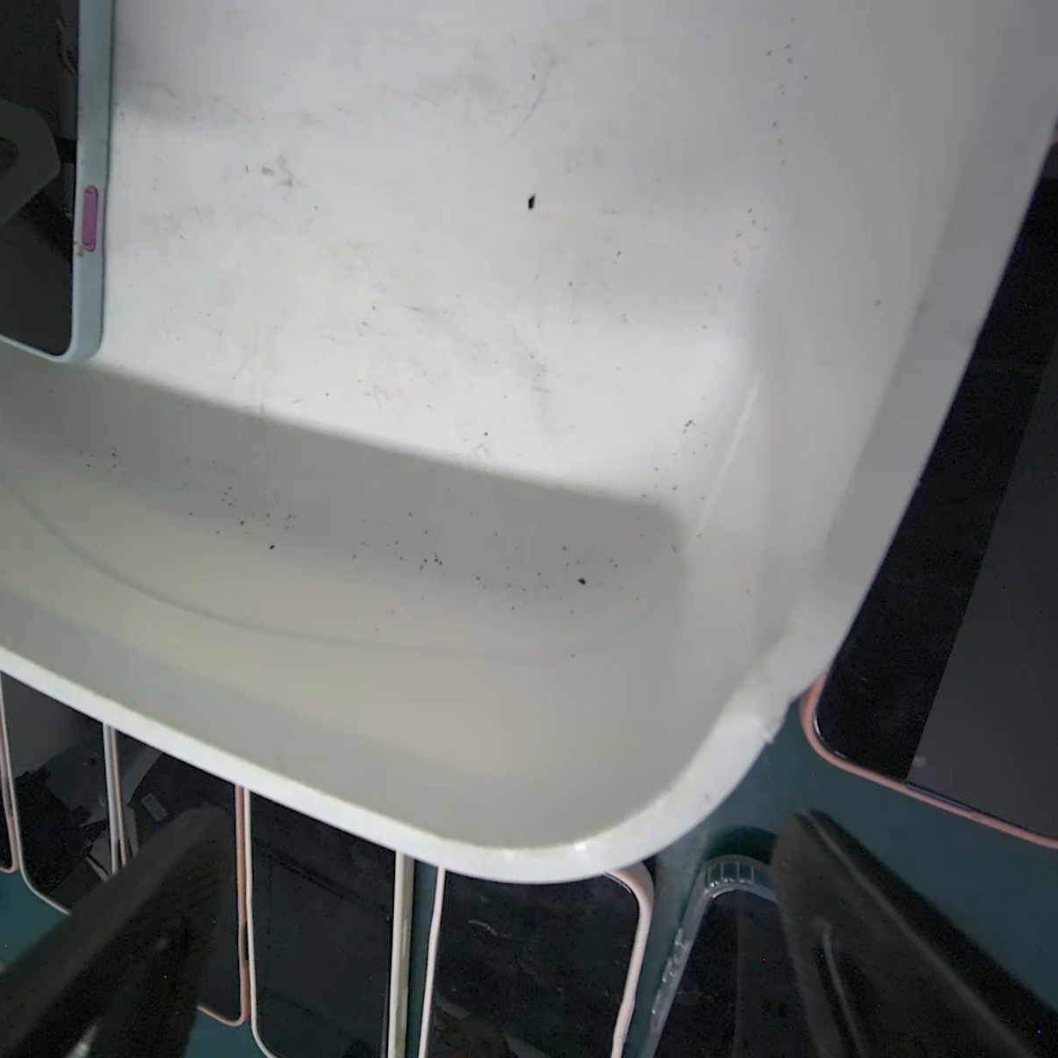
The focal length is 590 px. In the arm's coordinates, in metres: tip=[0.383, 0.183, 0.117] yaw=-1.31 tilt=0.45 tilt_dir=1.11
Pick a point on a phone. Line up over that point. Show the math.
Phone: pixel (532, 975)
Going straight down, the gripper lands at: (596, 643)
Offset right in the image: about -0.020 m
Offset up in the image: about -0.127 m
Image right, in the arm's axes = (cos(yaw), sin(yaw)) = (cos(-1.31), sin(-1.31)) = (0.258, -0.966)
Image up, in the arm's axes = (-sin(yaw), cos(yaw)) = (0.966, 0.258)
Move = offset right * image right + offset up * image up = -0.020 * (0.258, -0.966) + (-0.127) * (0.966, 0.258) = (-0.128, -0.013) m
New position = tip + move = (0.383, 0.183) + (-0.128, -0.013) = (0.255, 0.170) m
Length of the move = sqrt((-0.128)^2 + (-0.013)^2) = 0.129 m
Lined up before moving (within 0.02 m)? 0.129 >= 0.02, so no
